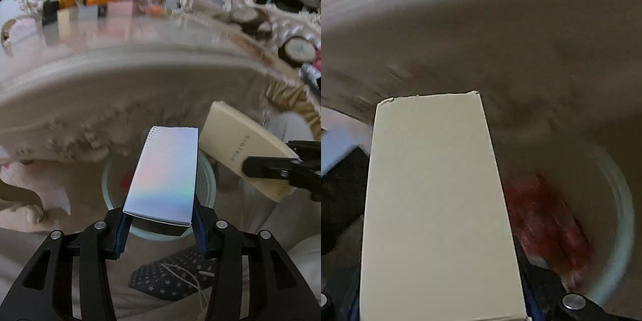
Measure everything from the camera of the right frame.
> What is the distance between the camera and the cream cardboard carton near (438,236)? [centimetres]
9.1 centimetres.
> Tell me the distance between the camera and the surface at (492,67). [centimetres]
19.9 centimetres.
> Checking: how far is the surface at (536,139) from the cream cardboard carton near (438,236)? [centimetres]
20.1 centimetres.
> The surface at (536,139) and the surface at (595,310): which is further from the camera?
The surface at (536,139).
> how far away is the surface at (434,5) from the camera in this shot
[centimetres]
12.8 centimetres.
